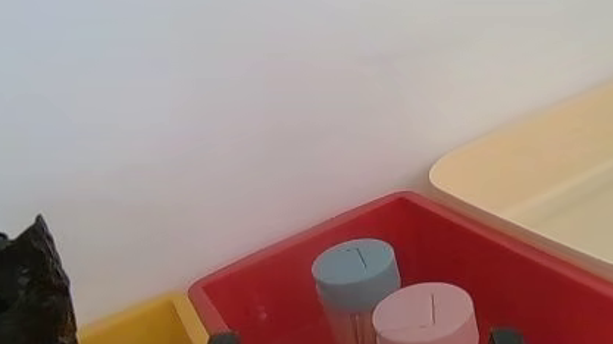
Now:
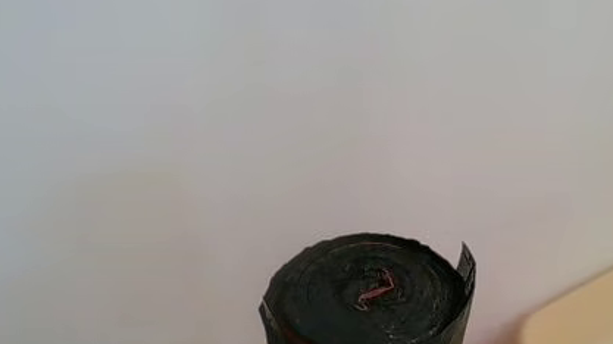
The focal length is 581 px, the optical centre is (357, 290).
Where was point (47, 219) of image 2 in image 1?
out of view
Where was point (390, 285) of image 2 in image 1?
moved
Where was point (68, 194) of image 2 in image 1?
out of view
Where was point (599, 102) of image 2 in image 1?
out of view
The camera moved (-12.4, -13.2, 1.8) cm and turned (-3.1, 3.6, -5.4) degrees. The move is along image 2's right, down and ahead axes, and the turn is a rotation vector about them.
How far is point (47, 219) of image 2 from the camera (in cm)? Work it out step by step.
Match in image 1: out of view, so can't triangulate
Depth by eye: about 24.2 cm
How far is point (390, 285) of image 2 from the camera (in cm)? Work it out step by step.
Match in image 1: it moved, so can't triangulate
Depth by eye: about 14.1 cm
